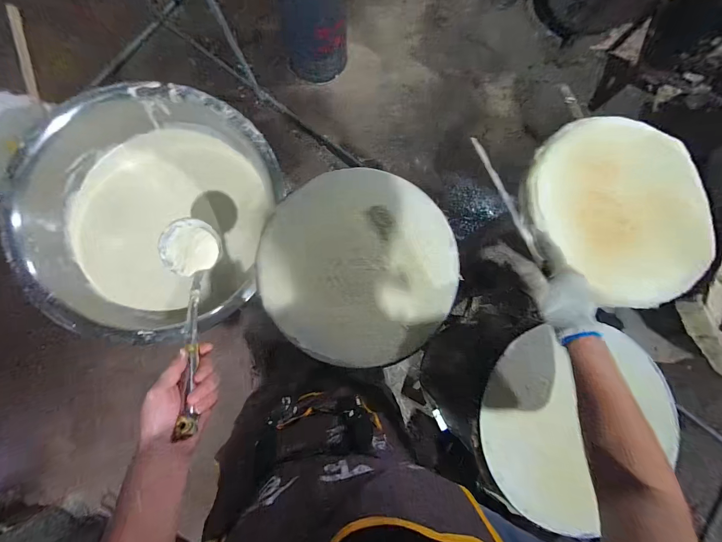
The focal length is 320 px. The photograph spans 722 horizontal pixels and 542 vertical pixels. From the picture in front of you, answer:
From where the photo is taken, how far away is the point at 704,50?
1376 millimetres

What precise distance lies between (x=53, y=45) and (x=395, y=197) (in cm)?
208.7

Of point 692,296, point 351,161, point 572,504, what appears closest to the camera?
point 572,504

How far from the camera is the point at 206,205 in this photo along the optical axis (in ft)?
2.60

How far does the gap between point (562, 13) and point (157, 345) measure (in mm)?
2226

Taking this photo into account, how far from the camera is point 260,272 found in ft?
1.99

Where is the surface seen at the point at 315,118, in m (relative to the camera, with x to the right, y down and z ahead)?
(-0.251, -0.850, 1.759)

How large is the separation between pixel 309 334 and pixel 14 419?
1.63 metres

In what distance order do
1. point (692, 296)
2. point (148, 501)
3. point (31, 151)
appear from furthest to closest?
point (692, 296), point (31, 151), point (148, 501)

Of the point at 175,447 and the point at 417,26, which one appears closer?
the point at 175,447

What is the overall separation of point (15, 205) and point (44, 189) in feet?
0.20

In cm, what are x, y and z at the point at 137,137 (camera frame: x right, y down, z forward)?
(-56.2, -33.6, 79.4)

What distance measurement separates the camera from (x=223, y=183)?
79.5 centimetres

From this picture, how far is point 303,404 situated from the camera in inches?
25.16

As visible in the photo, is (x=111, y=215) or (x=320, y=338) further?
(x=111, y=215)

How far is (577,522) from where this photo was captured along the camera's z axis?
54.4cm

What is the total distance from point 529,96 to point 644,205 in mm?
1229

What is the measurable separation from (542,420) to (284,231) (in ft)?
1.93

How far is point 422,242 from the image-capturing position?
63.8cm

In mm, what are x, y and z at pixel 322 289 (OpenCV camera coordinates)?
(-75, 35, 610)

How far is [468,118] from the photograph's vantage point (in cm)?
166.3

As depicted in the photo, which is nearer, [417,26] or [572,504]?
[572,504]

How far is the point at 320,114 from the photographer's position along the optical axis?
1.75 metres
